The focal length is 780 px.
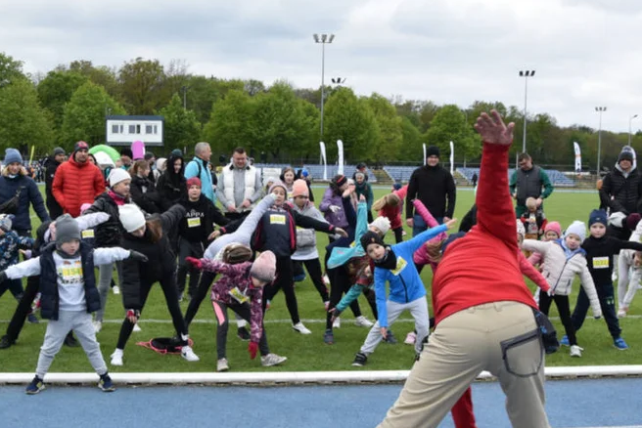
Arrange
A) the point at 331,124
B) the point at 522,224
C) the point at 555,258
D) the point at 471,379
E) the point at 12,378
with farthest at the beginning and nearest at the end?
the point at 331,124, the point at 522,224, the point at 555,258, the point at 12,378, the point at 471,379

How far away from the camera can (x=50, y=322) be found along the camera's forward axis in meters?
7.48

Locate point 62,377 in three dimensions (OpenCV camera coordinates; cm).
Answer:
(-264, 167, 776)

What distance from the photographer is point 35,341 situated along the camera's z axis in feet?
30.5

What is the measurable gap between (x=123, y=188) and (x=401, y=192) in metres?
4.31

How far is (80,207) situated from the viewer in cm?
1158

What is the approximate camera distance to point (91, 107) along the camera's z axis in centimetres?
7543

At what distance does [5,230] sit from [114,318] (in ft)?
6.31

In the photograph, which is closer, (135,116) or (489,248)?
(489,248)

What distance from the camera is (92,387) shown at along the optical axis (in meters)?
7.75

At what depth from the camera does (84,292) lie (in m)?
7.47

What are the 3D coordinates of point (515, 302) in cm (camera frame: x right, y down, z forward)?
(116, 53, 479)

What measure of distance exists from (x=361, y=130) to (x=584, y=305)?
68264mm

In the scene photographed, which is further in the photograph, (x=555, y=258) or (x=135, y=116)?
(x=135, y=116)

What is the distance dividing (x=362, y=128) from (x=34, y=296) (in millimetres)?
69167

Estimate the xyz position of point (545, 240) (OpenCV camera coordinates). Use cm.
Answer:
(279, 34, 1001)

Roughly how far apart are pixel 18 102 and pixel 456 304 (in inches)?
2802

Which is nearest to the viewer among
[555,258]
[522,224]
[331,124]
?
[555,258]

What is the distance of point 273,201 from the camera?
9429mm

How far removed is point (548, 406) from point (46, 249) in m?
5.04

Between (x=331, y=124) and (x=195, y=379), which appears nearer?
(x=195, y=379)

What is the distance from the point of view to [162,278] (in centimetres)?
870

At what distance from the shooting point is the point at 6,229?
10.5m
